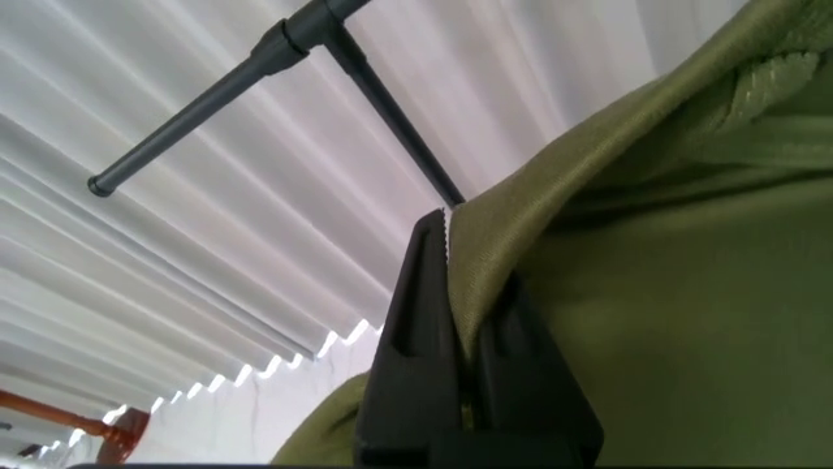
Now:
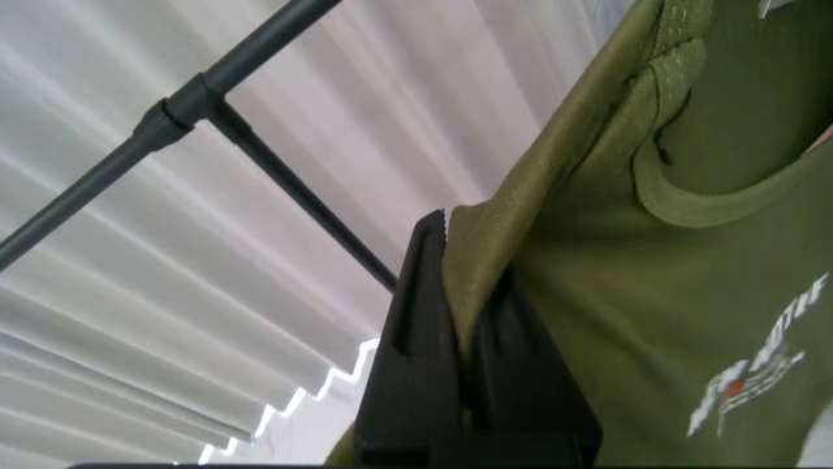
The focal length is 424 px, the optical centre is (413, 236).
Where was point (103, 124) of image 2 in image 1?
[208, 44]
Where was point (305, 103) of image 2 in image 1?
[404, 35]
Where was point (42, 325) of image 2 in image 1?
[148, 229]
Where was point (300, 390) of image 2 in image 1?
[363, 321]
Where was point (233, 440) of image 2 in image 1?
[298, 357]
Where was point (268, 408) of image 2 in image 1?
[332, 334]
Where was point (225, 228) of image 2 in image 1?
[312, 159]
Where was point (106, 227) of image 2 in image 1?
[204, 146]
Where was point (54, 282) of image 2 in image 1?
[158, 192]
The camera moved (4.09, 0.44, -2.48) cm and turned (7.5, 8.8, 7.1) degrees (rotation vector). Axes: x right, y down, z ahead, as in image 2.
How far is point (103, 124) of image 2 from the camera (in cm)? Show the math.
Same point in image 1: (208, 44)
Lens distortion: small
Corrected for the turn = (208, 44) rotated by (-7.5, -8.8, -7.1) degrees = (112, 124)
Shift in x = 112 - 103 = 9 px, too small to triangulate
Estimated depth ~ 94.2 cm
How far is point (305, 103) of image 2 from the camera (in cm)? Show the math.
Same point in image 1: (404, 35)
Lens distortion: small
Corrected for the turn = (404, 35) rotated by (-7.5, -8.8, -7.1) degrees = (320, 103)
Shift in x = 320 - 305 = 15 px
Pixels from centre = 320 - 413 = -93 px
Depth = (focal length * move right - pixels from centre * move ahead) / shift = (424 * 4.09 - (-93) * (-2.48)) / 15 = (1734.16 - 230.64) / 15 = 1503.52 / 15 = 100.2 cm
